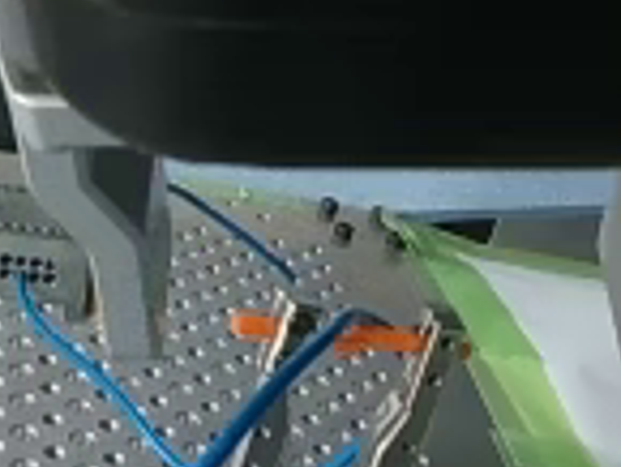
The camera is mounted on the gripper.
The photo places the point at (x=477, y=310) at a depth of 637 mm.
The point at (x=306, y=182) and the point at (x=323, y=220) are 53 mm apart.
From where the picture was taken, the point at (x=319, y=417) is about 500 mm away.
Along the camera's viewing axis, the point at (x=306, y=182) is 739 mm out.
